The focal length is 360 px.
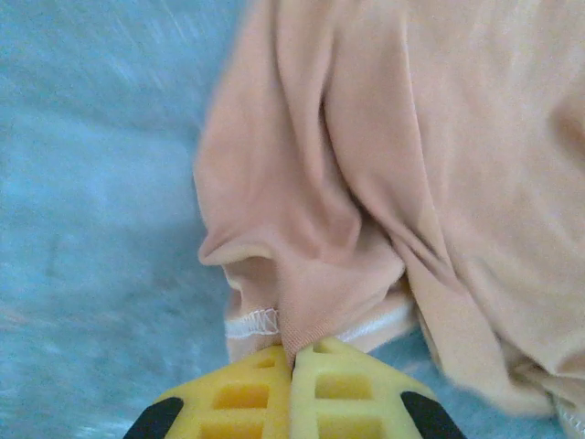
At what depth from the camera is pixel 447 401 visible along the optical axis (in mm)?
208

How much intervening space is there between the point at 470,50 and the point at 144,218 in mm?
207

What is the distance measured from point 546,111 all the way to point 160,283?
0.250 metres

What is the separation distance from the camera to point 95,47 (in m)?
0.168

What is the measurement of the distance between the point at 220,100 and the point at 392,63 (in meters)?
0.090

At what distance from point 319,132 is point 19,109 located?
13.6 cm

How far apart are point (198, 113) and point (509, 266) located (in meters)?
0.184

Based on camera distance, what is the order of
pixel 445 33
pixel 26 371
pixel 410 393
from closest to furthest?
1. pixel 410 393
2. pixel 26 371
3. pixel 445 33

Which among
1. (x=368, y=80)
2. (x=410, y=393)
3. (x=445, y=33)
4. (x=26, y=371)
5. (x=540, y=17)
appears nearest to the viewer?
(x=410, y=393)

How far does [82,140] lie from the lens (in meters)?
0.164

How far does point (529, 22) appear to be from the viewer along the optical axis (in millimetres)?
224

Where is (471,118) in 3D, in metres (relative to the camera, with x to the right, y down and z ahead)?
(0.107, -0.060, 0.209)

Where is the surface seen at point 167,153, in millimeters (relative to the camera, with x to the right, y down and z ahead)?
(-58, -33, 174)

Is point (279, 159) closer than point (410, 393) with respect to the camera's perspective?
No

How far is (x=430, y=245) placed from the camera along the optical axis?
178 millimetres

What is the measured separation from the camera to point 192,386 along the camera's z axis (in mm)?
69

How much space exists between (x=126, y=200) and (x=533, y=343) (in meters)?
0.221

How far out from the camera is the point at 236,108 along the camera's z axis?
0.176 meters

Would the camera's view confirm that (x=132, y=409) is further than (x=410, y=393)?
Yes

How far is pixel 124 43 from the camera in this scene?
0.562ft

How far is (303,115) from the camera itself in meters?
0.177

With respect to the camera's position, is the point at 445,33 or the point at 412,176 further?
the point at 445,33

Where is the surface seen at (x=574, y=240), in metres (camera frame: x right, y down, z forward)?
(0.163, 0.012, 0.202)
